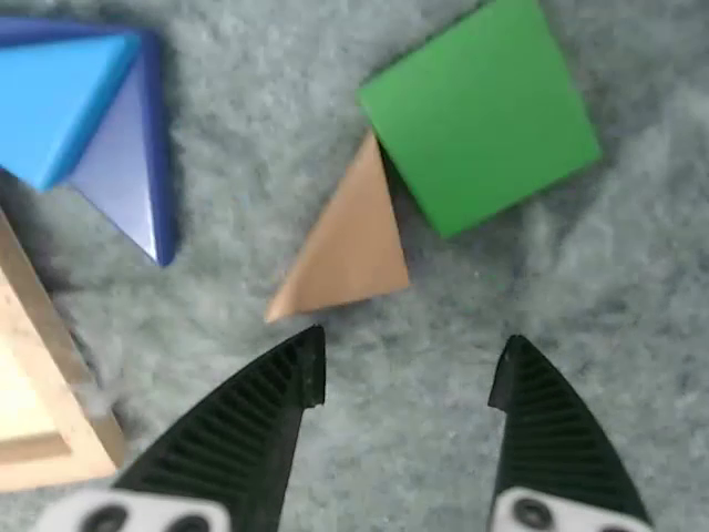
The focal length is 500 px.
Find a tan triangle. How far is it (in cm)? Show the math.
Pixel: (342, 251)
Opposite edges: (316, 224), (407, 277)
Apparent span = √((407 − 316)² + (277 − 224)²) = 105 px
Actual span ≈ 2.4 cm
Depth = focal length × actual span ÷ apparent span = 500 × 2.4 ÷ 105 = 11.4 cm
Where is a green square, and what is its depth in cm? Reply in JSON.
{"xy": [482, 110], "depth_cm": 9.7}
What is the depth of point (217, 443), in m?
0.088
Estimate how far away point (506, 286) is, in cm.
11.9
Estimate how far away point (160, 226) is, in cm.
10.9
